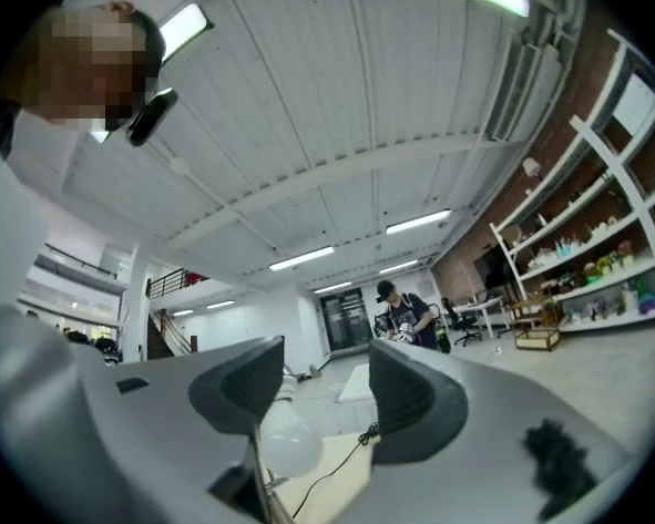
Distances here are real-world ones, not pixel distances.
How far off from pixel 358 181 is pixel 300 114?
1162 mm

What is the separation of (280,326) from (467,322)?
4.866 m

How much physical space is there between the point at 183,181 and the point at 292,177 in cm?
130.9

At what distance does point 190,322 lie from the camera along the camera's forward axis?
459.1 centimetres

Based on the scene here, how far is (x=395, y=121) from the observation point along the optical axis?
1.378 metres

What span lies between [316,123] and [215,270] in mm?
3485

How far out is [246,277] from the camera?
4.161 m

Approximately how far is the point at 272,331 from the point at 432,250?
5.738m

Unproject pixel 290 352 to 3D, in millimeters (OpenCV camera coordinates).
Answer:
(-1031, 2562, 4319)

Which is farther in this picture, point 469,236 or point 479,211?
point 469,236

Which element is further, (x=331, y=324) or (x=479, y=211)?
(x=331, y=324)

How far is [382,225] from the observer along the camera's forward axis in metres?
3.384

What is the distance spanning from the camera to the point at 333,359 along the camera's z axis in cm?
520.3

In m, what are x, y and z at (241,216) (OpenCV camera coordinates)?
(-1.128, -0.589, 1.991)

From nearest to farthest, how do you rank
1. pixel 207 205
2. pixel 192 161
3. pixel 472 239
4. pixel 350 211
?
pixel 192 161, pixel 207 205, pixel 350 211, pixel 472 239

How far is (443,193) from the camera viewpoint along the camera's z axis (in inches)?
103.87

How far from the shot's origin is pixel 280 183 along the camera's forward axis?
186.8 cm

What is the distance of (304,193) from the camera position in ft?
7.085

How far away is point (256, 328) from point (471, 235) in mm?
6404

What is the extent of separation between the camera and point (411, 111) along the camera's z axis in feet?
4.161

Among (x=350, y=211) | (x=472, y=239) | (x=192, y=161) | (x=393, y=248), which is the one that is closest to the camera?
(x=192, y=161)

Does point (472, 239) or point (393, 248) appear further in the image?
point (393, 248)

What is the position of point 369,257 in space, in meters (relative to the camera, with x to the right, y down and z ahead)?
(1.280, -0.132, 4.959)
